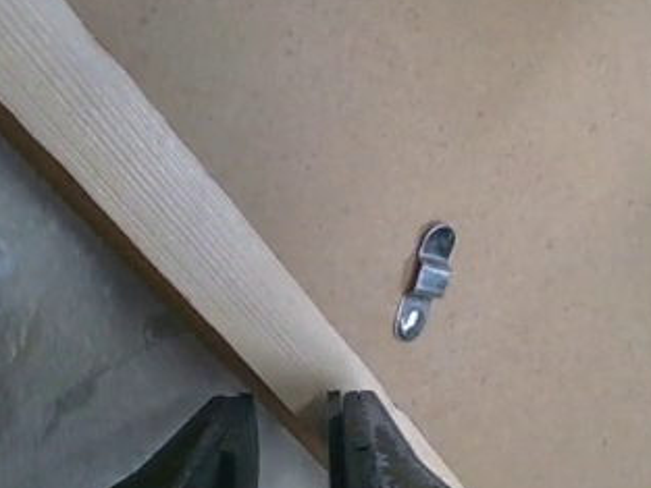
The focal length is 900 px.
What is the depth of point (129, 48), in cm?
12.4
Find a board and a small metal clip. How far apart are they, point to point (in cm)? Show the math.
Board: pixel (552, 9), depth ≈ 17.2 cm
Small metal clip: pixel (429, 285), depth ≈ 17.1 cm
Gap in the image plane ≈ 5.8 cm
Depth gap = 17.2 − 17.1 = 0.1 cm
Total distance = √(gap in the image plane² + depth gap²) = √(5.8² + 0.1²) = 5.8 cm
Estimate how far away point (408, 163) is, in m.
0.160
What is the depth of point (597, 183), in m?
0.194
